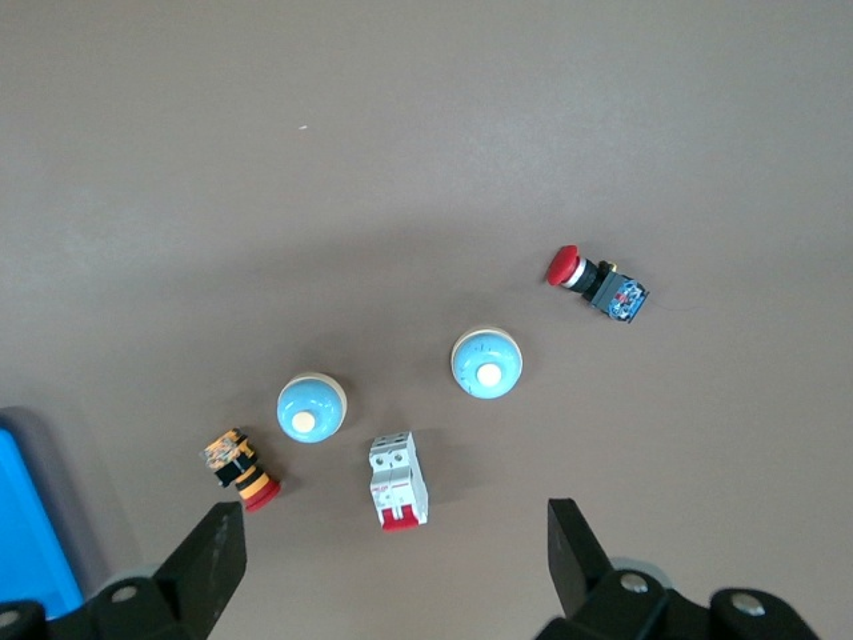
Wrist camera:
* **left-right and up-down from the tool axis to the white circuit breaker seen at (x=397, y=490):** 1.4 cm left, 11.6 cm down
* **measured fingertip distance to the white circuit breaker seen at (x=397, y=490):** 29.1 cm
